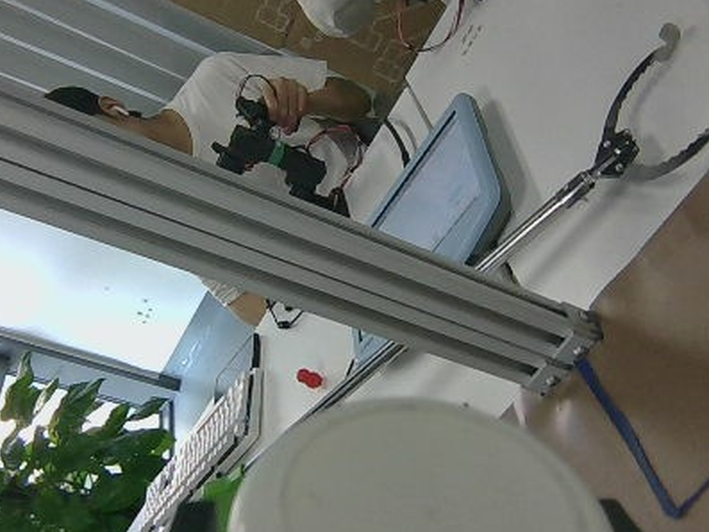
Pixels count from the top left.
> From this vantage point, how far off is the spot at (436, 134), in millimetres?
1007mm
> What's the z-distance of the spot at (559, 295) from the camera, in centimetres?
77.0cm
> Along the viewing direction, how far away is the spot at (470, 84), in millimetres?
1041mm
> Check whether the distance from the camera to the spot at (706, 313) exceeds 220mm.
Yes
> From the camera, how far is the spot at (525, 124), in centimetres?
90.6cm
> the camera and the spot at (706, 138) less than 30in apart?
Yes
